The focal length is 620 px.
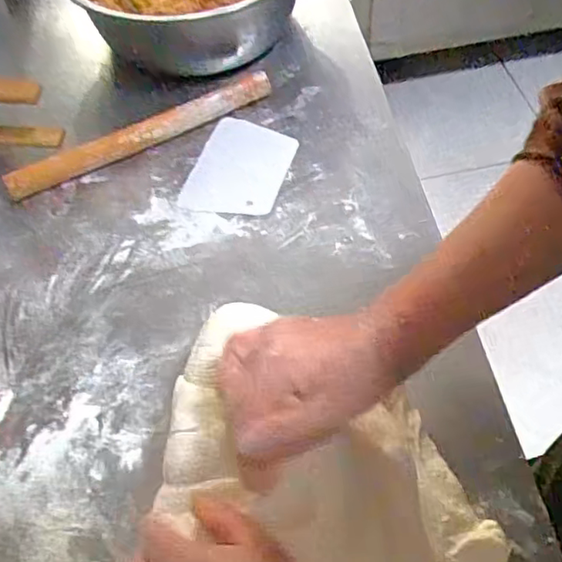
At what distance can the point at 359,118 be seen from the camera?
0.670 metres

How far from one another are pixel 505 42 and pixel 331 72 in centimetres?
122.5

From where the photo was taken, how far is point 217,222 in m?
0.598

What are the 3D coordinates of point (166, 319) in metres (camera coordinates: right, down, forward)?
(-0.101, 0.034, 0.543)

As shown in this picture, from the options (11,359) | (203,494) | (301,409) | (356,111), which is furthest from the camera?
(356,111)

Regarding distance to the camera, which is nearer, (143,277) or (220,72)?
(143,277)

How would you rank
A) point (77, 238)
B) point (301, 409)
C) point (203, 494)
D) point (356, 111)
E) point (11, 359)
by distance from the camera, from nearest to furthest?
point (301, 409), point (203, 494), point (11, 359), point (77, 238), point (356, 111)

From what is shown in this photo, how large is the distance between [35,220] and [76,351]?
0.157 metres

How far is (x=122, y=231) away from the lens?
1.956ft

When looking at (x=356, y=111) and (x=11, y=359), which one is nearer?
(x=11, y=359)

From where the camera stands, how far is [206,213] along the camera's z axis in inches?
23.78

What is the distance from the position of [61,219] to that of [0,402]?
18.9 cm

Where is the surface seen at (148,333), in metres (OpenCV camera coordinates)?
(-0.115, 0.046, 0.536)

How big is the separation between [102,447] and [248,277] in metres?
0.194

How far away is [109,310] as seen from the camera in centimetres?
54.9

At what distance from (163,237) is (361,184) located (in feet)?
0.671

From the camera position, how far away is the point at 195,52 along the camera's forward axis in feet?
2.196

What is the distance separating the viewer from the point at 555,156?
0.314 m

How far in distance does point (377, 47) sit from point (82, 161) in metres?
1.277

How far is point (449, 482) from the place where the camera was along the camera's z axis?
42.1 cm

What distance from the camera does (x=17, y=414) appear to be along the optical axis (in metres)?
0.501

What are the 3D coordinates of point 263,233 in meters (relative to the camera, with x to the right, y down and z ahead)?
(-0.017, -0.045, 0.591)

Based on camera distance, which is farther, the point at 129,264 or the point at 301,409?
the point at 129,264
